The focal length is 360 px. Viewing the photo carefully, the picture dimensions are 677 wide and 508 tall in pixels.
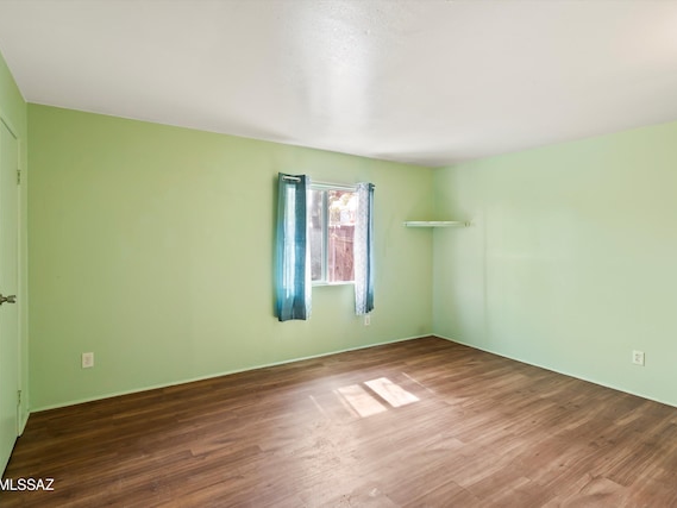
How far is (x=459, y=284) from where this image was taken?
15.8ft

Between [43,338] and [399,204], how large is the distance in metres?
3.91

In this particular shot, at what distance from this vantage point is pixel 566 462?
7.33 feet

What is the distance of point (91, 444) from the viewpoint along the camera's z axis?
231 cm

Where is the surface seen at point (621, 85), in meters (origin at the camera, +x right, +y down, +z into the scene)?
(1.82, -1.09, 2.37)

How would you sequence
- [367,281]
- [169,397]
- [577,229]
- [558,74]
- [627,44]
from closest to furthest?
[627,44], [558,74], [169,397], [577,229], [367,281]

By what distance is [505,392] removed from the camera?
10.7 feet

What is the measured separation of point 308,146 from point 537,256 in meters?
2.75

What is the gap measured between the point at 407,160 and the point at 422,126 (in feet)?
4.44

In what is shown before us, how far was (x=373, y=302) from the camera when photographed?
445 centimetres

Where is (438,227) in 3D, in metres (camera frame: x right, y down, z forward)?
(1.39, -0.36, 5.07)

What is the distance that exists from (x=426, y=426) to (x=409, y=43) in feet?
8.11

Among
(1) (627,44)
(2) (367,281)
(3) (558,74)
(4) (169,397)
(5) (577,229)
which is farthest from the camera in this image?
(2) (367,281)

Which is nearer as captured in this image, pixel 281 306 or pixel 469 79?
pixel 469 79

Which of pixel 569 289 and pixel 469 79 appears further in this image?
pixel 569 289

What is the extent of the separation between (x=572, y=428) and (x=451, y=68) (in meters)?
2.61

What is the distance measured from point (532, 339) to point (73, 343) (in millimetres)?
4411

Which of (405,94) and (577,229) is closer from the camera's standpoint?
(405,94)

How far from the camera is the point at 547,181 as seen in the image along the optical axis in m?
3.85

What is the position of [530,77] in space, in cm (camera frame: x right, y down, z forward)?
(119, -110, 229)

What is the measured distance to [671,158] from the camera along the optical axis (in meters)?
3.05

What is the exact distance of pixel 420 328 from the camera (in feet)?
16.7

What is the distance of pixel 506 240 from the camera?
427 cm
